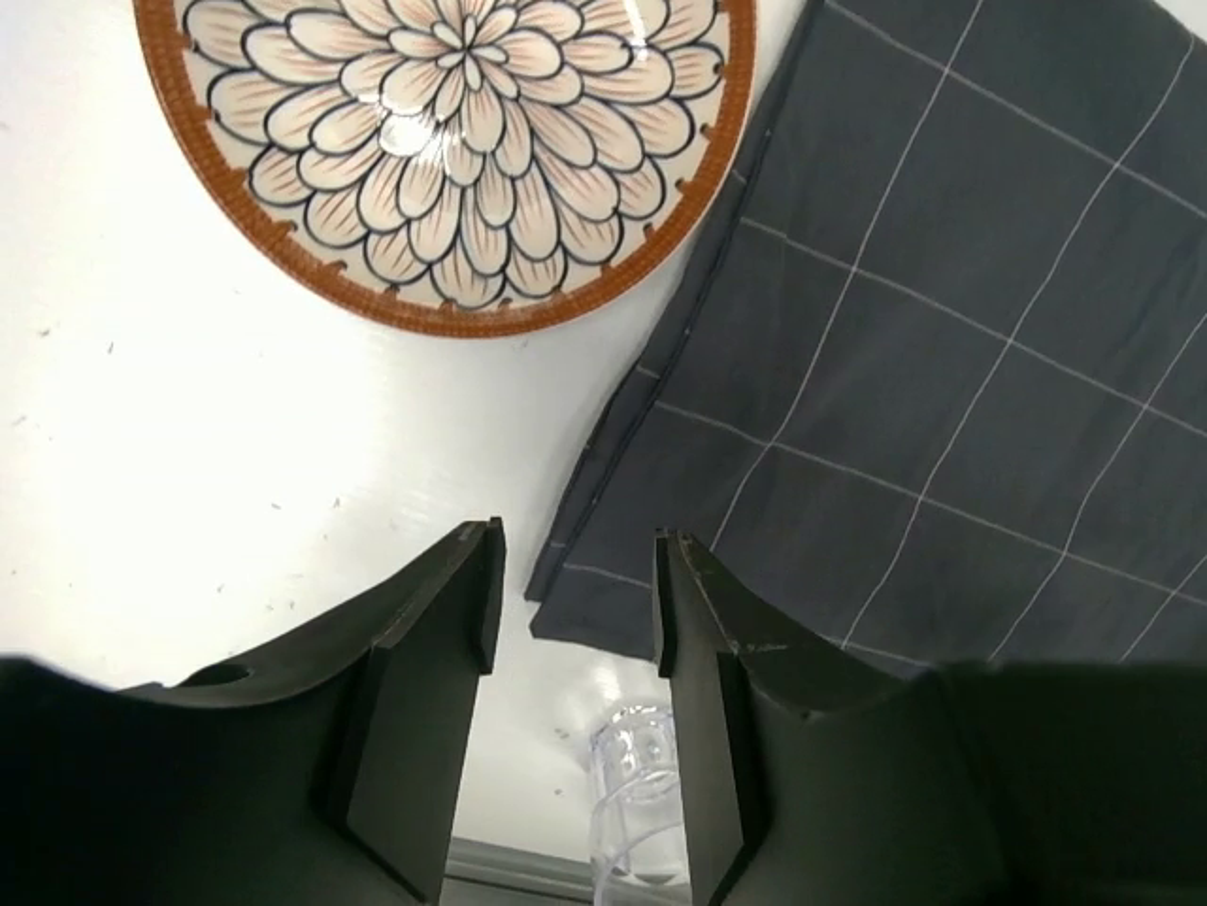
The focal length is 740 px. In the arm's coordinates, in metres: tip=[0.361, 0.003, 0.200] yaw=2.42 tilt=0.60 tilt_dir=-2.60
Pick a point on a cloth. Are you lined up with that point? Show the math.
Cloth: at (915, 391)
Spot straight below the gripper: (508, 368)
Error right in the picture ≈ 0.194 m
Error up in the picture ≈ -0.017 m
Picture right, in the arm's axes = (cos(yaw), sin(yaw)) = (cos(2.42), sin(2.42)) = (-0.751, 0.661)
Picture up, in the arm's axes = (-sin(yaw), cos(yaw)) = (-0.661, -0.751)
Move = error right * picture right + error up * picture up = 0.194 * (-0.751, 0.661) + (-0.017) * (-0.661, -0.751) = (-0.134, 0.141) m
Target = tip + move = (0.361, 0.003) + (-0.134, 0.141) = (0.227, 0.144) m
Length of the move = sqrt((-0.134)^2 + 0.141^2) = 0.195 m
Lined up (within 0.02 m)? 0.195 >= 0.02, so no
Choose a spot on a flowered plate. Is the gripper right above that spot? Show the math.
Flowered plate: at (462, 168)
Spot straight below the gripper: (508, 368)
Error right in the picture ≈ -0.015 m
Error up in the picture ≈ 0.080 m
Picture right, in the arm's axes = (cos(yaw), sin(yaw)) = (cos(2.42), sin(2.42)) = (-0.751, 0.661)
Picture up, in the arm's axes = (-sin(yaw), cos(yaw)) = (-0.661, -0.751)
Move = error right * picture right + error up * picture up = -0.015 * (-0.751, 0.661) + 0.080 * (-0.661, -0.751) = (-0.042, -0.070) m
Target = tip + move = (0.361, 0.003) + (-0.042, -0.070) = (0.319, -0.067) m
Length of the move = sqrt((-0.042)^2 + (-0.070)^2) = 0.082 m
Lined up (within 0.02 m)? 0.082 >= 0.02, so no
